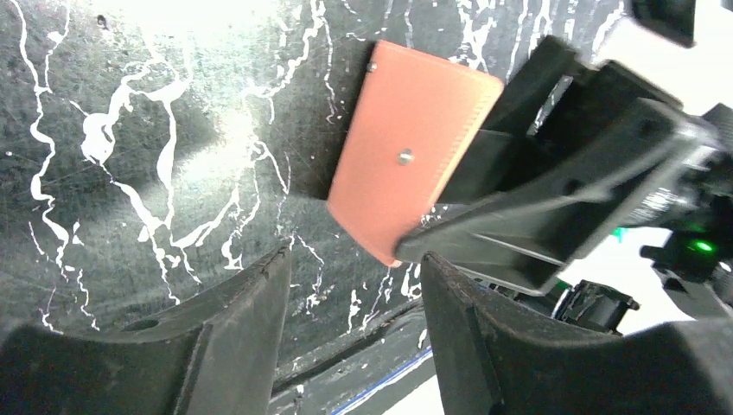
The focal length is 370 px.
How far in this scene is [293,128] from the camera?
0.692 feet

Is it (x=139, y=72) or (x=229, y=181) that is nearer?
(x=139, y=72)

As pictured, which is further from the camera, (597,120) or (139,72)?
(597,120)

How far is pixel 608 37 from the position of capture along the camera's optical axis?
1.463 feet

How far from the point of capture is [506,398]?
6.5 cm

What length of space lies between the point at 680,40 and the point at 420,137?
0.382 ft

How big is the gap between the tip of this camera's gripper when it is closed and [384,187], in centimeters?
5.9

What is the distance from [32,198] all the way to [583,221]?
233 mm

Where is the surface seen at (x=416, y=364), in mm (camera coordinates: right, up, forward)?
(66, -180, 438)

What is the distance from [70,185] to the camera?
15.2 cm

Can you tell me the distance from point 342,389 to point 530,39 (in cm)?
37.0

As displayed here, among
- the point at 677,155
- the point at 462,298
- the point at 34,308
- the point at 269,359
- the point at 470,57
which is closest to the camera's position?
the point at 462,298

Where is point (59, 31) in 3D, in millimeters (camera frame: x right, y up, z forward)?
(-108, 65, 133)

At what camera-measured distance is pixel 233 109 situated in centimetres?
18.5

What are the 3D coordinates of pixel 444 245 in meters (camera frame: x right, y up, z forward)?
(0.041, -0.016, 0.180)

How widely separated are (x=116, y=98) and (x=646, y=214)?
0.256 metres

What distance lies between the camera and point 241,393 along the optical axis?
9.1cm

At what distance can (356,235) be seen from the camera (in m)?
0.210

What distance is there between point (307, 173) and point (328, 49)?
72 millimetres

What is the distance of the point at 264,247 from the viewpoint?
230 millimetres

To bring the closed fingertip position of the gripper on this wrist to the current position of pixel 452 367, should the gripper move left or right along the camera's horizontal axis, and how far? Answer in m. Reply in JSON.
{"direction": "right", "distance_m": 0.027}

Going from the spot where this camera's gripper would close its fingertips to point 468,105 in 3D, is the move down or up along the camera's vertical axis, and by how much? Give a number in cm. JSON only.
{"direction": "up", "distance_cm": 6.5}

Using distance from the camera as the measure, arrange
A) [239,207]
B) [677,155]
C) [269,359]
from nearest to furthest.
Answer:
[269,359]
[677,155]
[239,207]

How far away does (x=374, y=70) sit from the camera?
0.201 meters

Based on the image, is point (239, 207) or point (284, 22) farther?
point (239, 207)

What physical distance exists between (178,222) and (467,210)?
0.468ft

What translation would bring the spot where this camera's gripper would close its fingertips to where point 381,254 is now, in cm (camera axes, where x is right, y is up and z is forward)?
(1.4, -0.5, 4.8)
